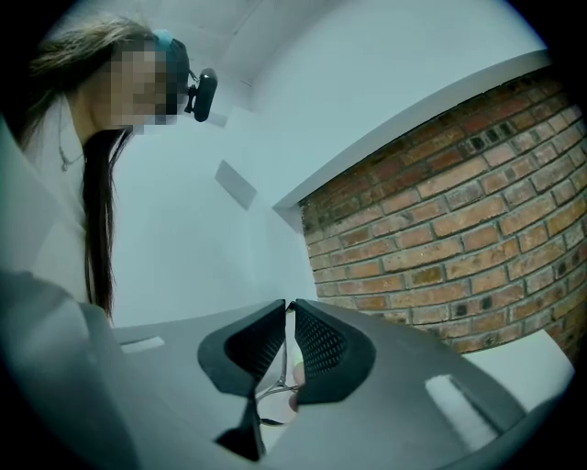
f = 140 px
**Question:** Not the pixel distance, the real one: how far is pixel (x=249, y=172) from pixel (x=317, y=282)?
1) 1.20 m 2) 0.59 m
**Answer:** 2

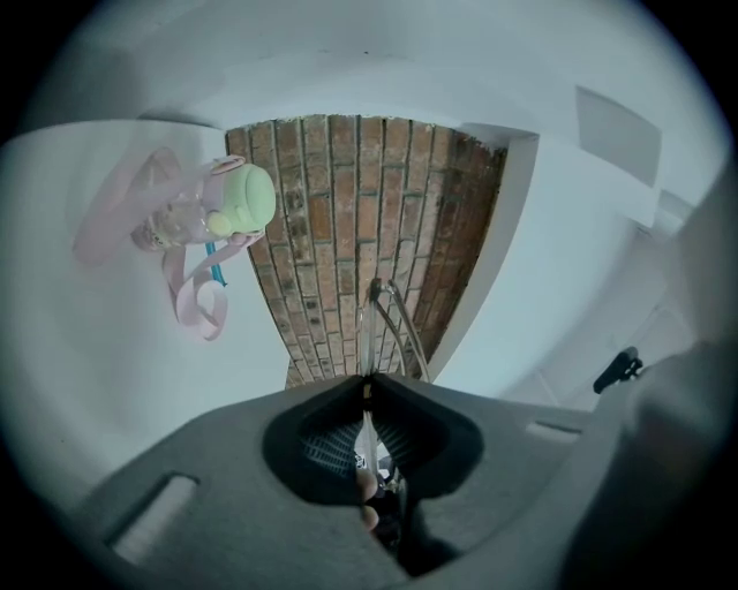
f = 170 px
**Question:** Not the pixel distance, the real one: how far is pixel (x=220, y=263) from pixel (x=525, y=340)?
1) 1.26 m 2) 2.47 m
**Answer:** 1

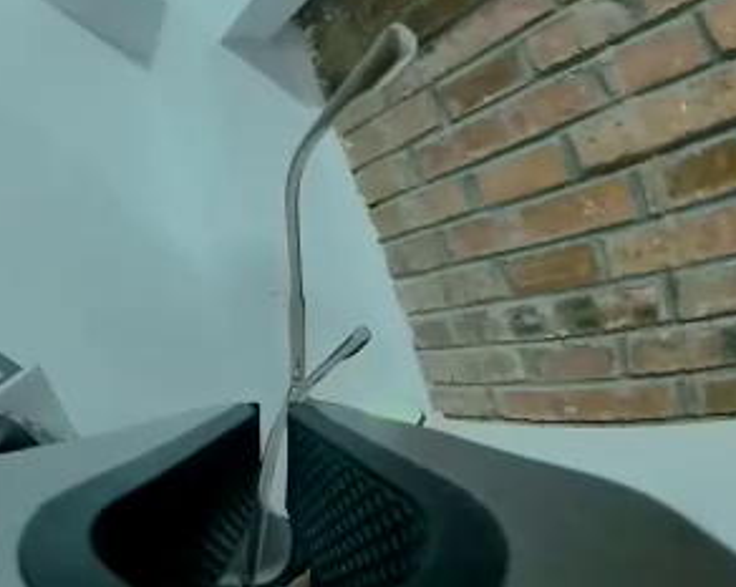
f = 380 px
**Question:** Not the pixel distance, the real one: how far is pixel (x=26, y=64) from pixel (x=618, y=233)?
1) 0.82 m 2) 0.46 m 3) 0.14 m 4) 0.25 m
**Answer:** 1

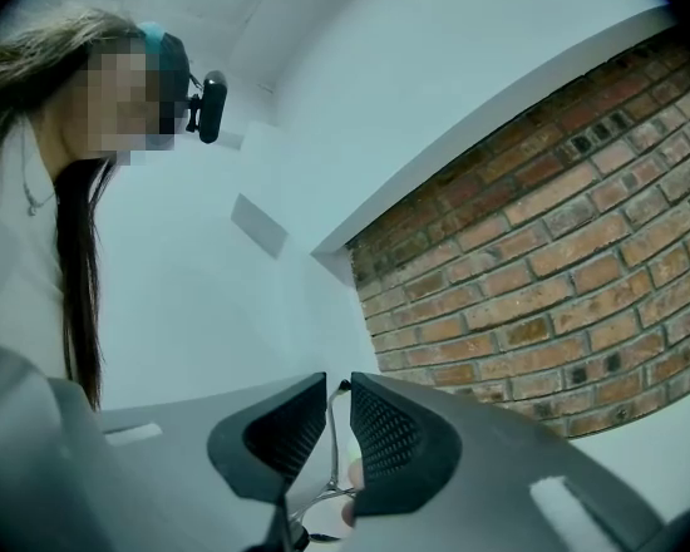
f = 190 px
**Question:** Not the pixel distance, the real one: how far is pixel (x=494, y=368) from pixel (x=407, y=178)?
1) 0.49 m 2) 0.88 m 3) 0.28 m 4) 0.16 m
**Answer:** 1

